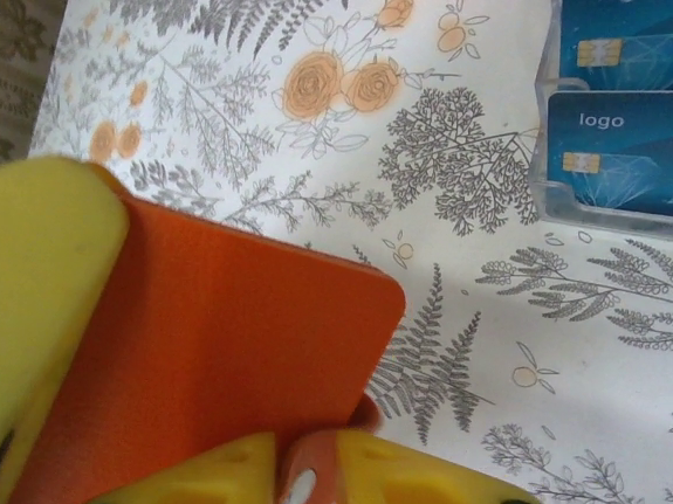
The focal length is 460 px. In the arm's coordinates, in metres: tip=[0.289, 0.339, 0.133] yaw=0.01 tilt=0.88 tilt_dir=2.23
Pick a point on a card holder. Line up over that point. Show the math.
Card holder: at (617, 197)
Spot straight below the gripper: (307, 454)
Error right in the picture: about 0.061 m
Error up in the picture: about 0.073 m
Picture right, in the arm's axes = (cos(yaw), sin(yaw)) = (cos(0.01), sin(0.01)) = (1.000, 0.010)
Picture up, in the arm's axes = (-sin(yaw), cos(yaw)) = (-0.010, 1.000)
Move = error right * picture right + error up * picture up = 0.061 * (1.000, 0.010) + 0.073 * (-0.010, 1.000) = (0.060, 0.074) m
Goal = tip + move = (0.289, 0.339) + (0.060, 0.074) = (0.349, 0.413) m
Length of the move = sqrt(0.060^2 + 0.074^2) = 0.095 m
Already lined up (within 0.02 m)? 0.095 >= 0.02, so no
